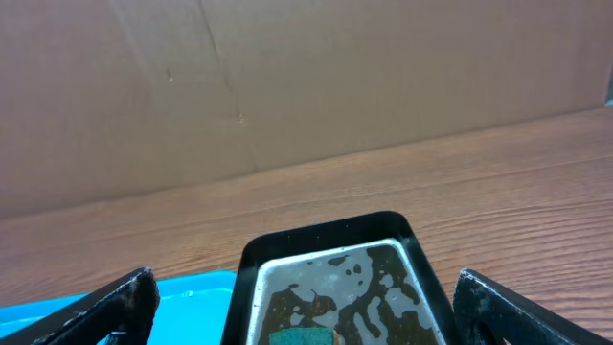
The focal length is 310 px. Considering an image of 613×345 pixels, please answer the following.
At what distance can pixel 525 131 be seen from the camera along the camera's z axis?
1.776ft

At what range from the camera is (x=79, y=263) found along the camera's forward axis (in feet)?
1.640

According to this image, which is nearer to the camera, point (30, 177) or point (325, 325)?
point (325, 325)

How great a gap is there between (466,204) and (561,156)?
183 mm

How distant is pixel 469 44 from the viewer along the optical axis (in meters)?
0.521

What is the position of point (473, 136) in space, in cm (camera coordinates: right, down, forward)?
(31.5, -6.4, 57.3)

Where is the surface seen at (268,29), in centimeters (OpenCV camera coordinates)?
(-6.0, -24.2, 52.7)

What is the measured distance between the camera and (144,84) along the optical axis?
583 millimetres

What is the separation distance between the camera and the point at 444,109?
575 millimetres

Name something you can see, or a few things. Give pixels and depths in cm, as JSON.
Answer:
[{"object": "black tray", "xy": [306, 302], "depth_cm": 31.6}, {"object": "cardboard wall", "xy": [288, 87], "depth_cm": 57.1}]

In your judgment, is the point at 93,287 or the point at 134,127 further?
the point at 134,127

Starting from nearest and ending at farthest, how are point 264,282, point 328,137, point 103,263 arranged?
point 264,282 → point 103,263 → point 328,137

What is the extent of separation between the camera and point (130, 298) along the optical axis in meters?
0.082

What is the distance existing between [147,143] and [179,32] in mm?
237

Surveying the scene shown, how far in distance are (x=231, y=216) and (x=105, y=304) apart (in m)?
0.457

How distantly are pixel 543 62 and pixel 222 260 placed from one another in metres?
0.613

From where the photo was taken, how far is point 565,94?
1.804 feet

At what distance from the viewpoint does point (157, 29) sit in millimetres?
536
